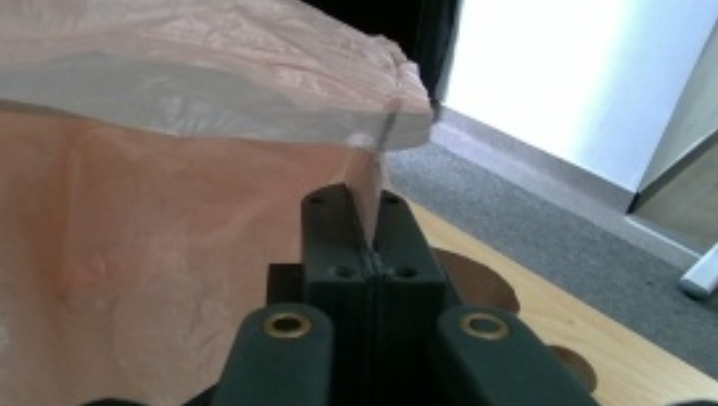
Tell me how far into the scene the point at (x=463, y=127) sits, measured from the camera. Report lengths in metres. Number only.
2.1
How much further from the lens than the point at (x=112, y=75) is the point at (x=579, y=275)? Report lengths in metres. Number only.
1.4
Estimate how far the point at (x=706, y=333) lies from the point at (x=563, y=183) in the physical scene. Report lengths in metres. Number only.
0.6
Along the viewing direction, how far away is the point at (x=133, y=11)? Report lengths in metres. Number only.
0.1
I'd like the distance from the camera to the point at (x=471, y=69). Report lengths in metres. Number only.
2.0
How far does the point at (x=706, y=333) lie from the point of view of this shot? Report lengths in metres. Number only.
1.4
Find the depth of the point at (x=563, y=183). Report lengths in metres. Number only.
1.9
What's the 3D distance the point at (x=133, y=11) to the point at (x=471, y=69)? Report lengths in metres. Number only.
2.0
